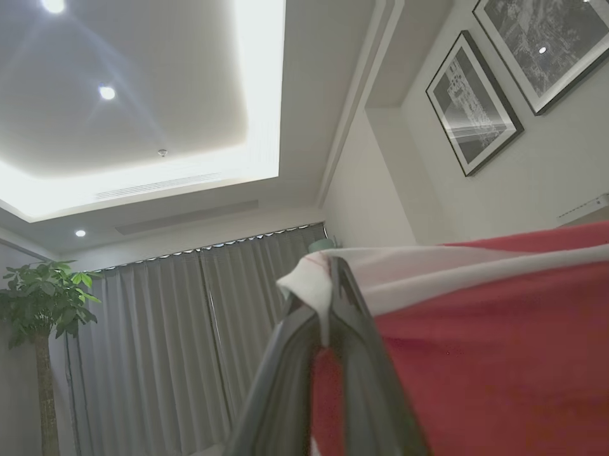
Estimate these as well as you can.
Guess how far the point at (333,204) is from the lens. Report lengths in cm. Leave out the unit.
341.6
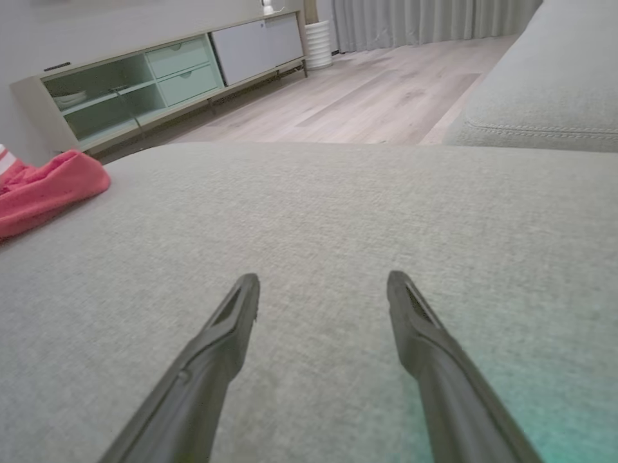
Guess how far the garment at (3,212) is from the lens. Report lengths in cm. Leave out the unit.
26.2
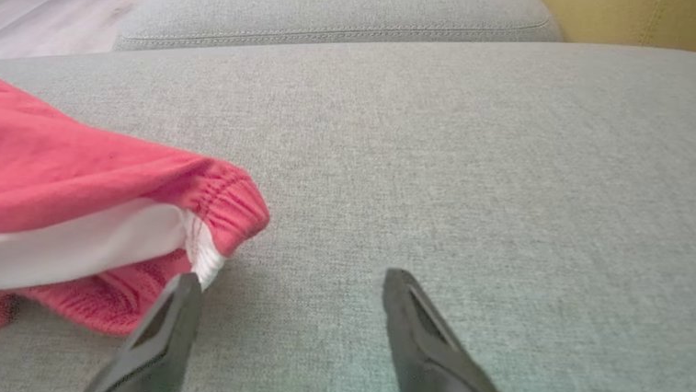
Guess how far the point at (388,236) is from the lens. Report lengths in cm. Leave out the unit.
17.8
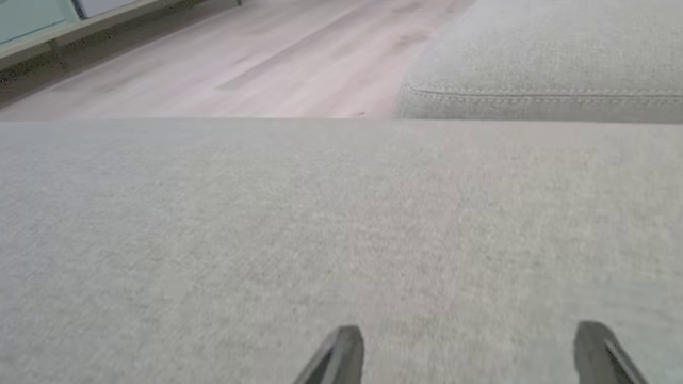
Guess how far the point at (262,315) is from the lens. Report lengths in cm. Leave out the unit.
15.4
